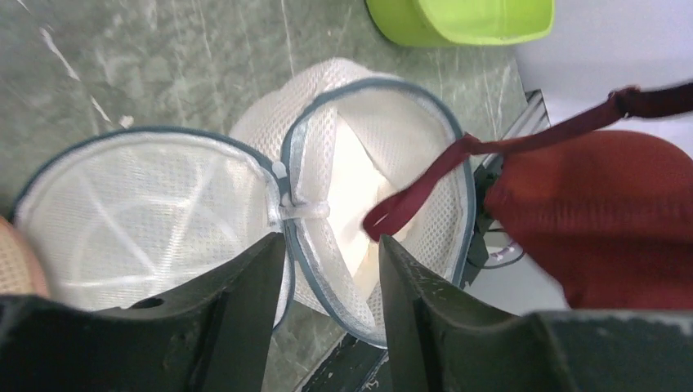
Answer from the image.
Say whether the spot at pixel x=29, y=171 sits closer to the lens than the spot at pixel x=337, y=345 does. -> Yes
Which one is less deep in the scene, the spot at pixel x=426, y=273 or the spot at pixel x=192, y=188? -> spot at pixel x=426, y=273
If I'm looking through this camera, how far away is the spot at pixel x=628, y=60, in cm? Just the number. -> 56.3
